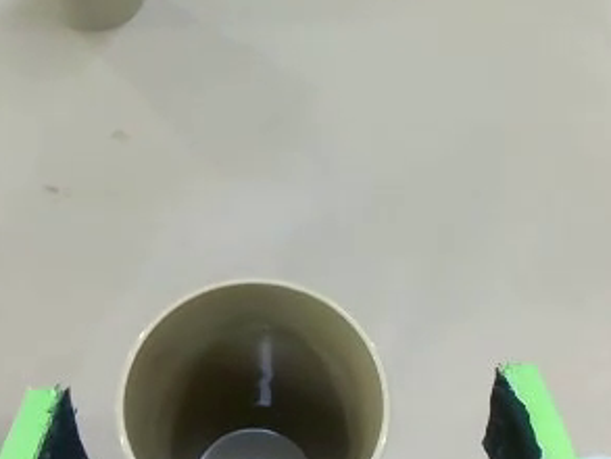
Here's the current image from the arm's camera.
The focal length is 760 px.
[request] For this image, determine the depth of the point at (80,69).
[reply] Estimated at 19.7 inches.
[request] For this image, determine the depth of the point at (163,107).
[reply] Estimated at 19.2 inches.
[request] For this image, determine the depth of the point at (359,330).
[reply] Estimated at 9.7 inches.
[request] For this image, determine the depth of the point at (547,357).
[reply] Estimated at 16.4 inches.
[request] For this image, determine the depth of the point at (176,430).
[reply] Estimated at 12.2 inches.
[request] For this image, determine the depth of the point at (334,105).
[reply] Estimated at 19.6 inches.
